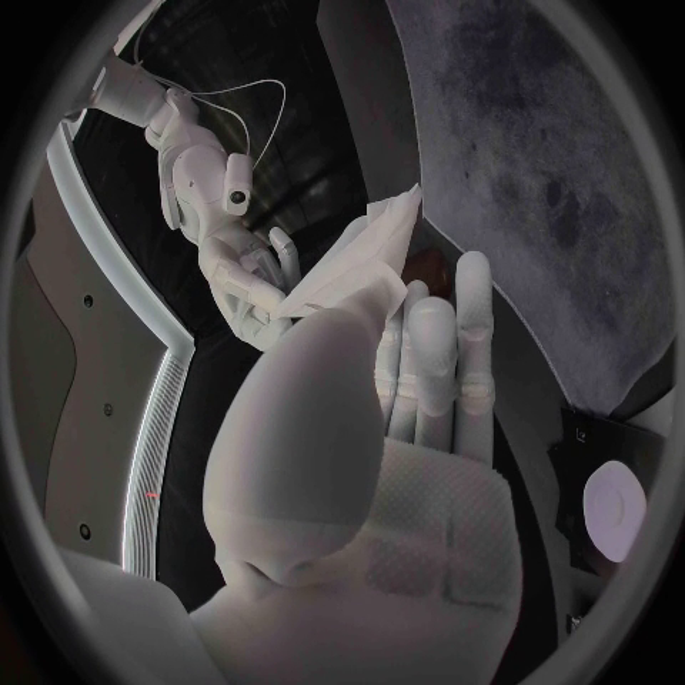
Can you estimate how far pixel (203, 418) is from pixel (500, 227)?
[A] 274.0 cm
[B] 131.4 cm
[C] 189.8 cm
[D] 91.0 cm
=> [B] 131.4 cm
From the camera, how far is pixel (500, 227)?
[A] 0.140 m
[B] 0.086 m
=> [A] 0.140 m
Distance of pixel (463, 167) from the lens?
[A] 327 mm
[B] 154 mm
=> [B] 154 mm
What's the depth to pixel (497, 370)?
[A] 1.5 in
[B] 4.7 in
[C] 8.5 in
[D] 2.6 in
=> [C] 8.5 in
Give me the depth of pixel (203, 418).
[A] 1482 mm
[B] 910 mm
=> [B] 910 mm
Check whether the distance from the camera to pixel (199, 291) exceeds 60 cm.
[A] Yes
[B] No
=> [A] Yes
